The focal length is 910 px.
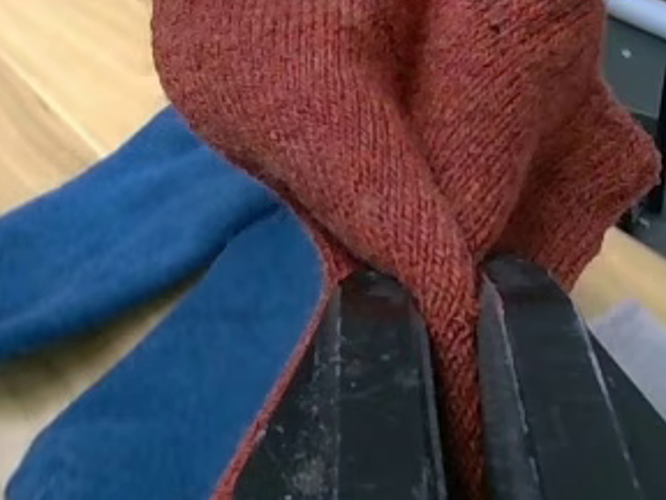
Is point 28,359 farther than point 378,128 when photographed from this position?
Yes

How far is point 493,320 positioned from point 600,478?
2.0cm

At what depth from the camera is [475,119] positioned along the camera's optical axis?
10.1cm

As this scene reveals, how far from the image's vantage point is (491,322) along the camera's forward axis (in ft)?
0.265

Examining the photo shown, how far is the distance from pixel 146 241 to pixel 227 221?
0.031 metres

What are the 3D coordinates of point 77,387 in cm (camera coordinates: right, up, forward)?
(-8.3, -4.4, 30.1)

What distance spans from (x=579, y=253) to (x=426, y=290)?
38mm

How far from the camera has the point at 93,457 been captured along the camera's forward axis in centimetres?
26.7

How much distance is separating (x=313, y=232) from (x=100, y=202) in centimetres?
25.2

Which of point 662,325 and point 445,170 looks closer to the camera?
point 445,170

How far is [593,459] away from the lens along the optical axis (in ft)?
0.211

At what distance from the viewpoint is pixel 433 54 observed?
0.106 m

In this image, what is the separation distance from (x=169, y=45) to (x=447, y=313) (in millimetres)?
57

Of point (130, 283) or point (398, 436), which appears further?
point (130, 283)

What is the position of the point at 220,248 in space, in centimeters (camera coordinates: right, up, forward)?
(-3.9, 0.1, 31.7)

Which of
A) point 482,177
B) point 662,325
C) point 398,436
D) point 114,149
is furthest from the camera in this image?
point 114,149

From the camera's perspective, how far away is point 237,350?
0.931 feet

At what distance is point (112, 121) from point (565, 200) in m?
0.304

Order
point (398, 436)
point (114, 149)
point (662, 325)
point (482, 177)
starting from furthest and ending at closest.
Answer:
point (114, 149)
point (662, 325)
point (482, 177)
point (398, 436)

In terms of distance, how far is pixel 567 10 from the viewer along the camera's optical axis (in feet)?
0.335

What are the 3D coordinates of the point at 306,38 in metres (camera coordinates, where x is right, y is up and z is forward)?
(-0.003, 0.025, 0.107)

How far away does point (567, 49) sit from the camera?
0.104 meters

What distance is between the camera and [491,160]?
3.97 inches
